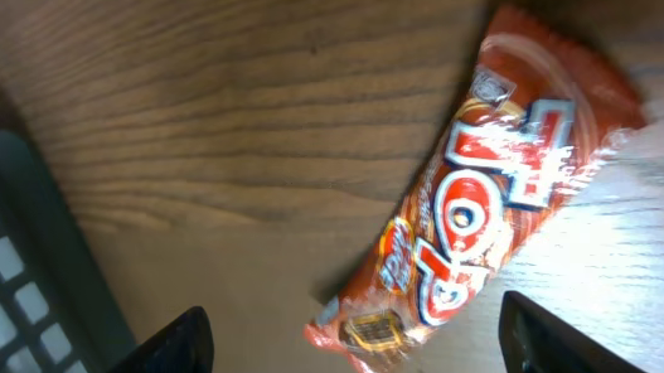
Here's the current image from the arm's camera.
The spot at pixel (27, 344): more than 50cm from the lens or not? Reply YES or NO.
NO

What's the depth to the spot at pixel (421, 174)?
Measured from the camera, the spot at pixel (421, 174) is 16.1cm away.

Tell me if the spot at pixel (95, 166) is farther away than the spot at pixel (586, 43). Reply YES or NO.
YES

For the log: distance between the spot at pixel (586, 43) and the spot at pixel (27, 344)?
The Euclidean distance from the spot at pixel (586, 43) to the spot at pixel (27, 344) measures 35.8cm.

Calculate the distance from the spot at pixel (412, 187) to the spot at pixel (655, 270).
The estimated distance from the spot at pixel (655, 270) to the spot at pixel (412, 187) is 8.7cm.

what depth is the spot at pixel (655, 270) at
Along the camera's viewing axis, the spot at pixel (655, 270) is 13.3cm out.

Along the viewing direction, how far away is the spot at pixel (412, 187)?
From where the picture was taken, the spot at pixel (412, 187) is about 16.5cm away.

